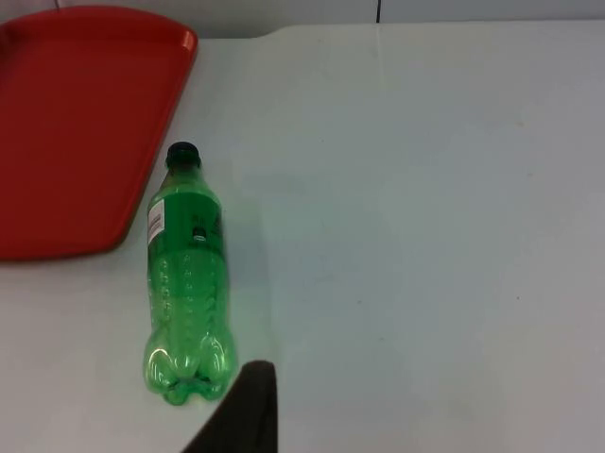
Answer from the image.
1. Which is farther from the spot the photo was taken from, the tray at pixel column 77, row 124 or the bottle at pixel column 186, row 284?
The tray.
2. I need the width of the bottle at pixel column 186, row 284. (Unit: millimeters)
58 mm.
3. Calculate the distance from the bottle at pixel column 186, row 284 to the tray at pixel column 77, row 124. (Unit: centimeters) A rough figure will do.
29 cm.
